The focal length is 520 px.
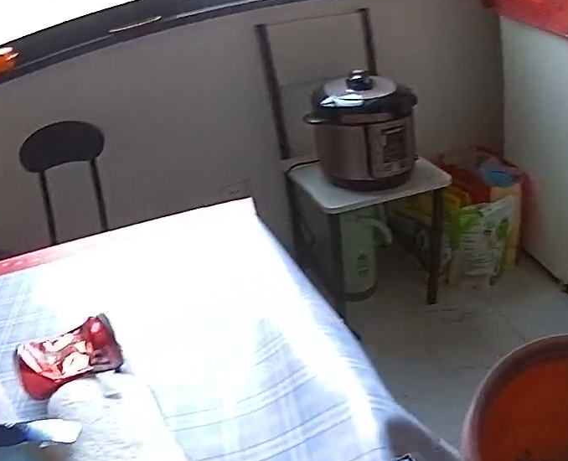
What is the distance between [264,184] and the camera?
1664 mm

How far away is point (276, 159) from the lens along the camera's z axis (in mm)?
1641

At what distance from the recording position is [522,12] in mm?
1345

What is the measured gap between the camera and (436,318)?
1.523 m

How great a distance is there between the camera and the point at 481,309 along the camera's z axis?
1534mm

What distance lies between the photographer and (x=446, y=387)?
1.290 metres

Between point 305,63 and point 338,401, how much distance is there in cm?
133.0

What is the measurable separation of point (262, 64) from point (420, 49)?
0.548 metres

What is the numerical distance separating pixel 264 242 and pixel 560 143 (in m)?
1.223

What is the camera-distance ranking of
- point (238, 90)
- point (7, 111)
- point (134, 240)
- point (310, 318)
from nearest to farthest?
point (310, 318) < point (134, 240) < point (7, 111) < point (238, 90)

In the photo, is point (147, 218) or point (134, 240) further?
point (147, 218)

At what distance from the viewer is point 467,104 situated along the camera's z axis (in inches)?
68.91

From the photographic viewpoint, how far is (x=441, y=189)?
1.389 m

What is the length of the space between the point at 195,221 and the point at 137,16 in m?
1.008

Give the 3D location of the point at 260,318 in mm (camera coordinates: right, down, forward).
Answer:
(-21, 83, 482)

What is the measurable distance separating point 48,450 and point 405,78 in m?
1.612

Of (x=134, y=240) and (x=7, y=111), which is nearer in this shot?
(x=134, y=240)

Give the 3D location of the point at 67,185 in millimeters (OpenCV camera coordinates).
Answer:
(-630, -146, 1430)

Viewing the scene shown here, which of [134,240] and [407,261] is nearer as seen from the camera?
[134,240]

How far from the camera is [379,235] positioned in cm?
160.3

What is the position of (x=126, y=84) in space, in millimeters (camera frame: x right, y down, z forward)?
(-427, -425, 1378)

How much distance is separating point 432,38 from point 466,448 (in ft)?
5.006

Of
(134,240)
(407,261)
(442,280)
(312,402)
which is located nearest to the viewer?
(312,402)
